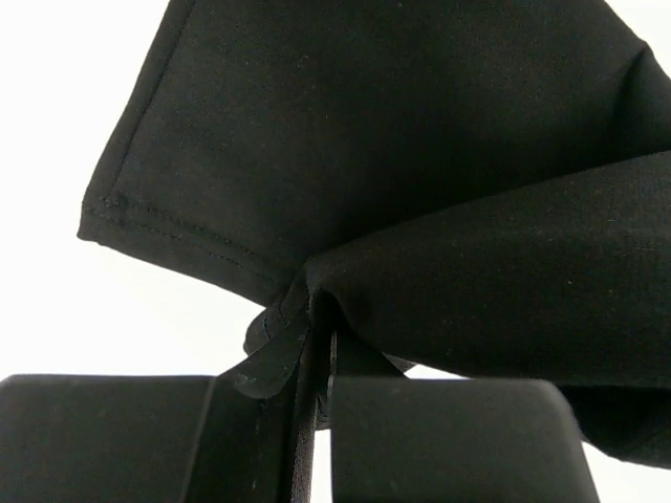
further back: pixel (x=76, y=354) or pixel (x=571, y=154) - Pixel (x=76, y=354)
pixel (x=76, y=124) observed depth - 15.9 centimetres
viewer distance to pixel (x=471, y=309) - 11.1 centimetres
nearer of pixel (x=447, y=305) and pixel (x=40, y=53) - Pixel (x=447, y=305)
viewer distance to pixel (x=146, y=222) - 16.2 centimetres
